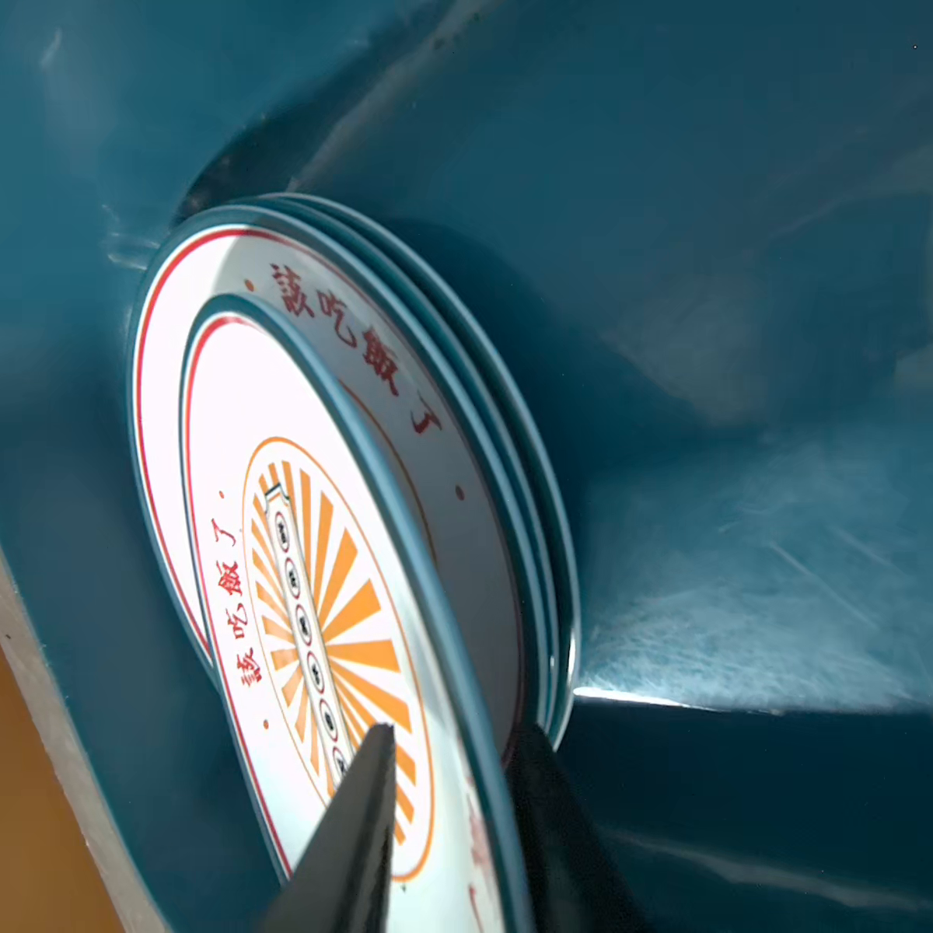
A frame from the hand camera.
Would the gripper still be short of the orange sunburst near (289, 525) after advancing 4.5cm in the direction it points?
Yes
Give me the in-plane correction for aiming the gripper at the orange sunburst near (289, 525). Give it in centimeters. Roughly is fine.
left 4, up 0
